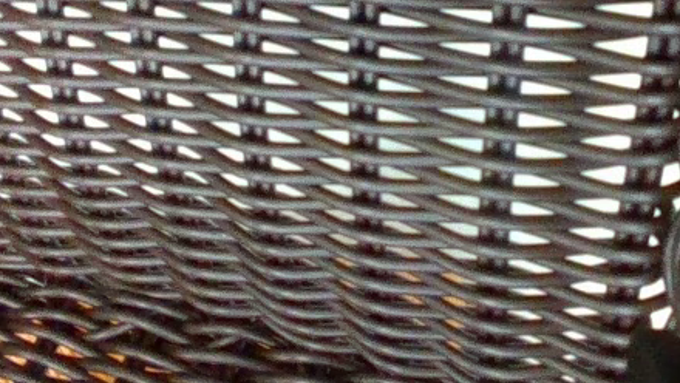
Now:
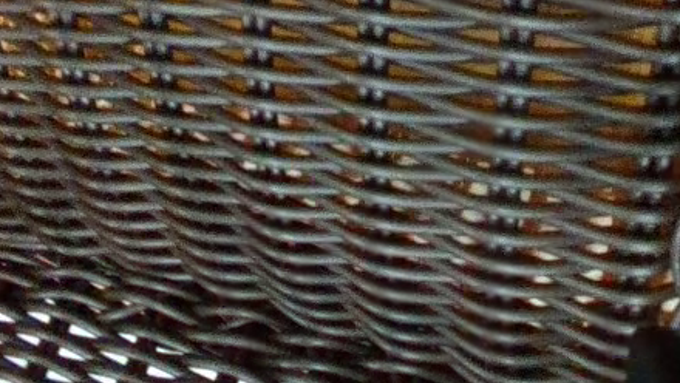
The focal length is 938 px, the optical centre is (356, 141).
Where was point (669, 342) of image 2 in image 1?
on the gripper
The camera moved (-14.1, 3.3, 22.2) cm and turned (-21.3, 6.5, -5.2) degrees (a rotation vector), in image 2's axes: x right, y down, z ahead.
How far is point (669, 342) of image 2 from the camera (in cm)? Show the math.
Same point in image 1: it moves with the camera, so can't triangulate
Depth by eye ≈ 11.8 cm
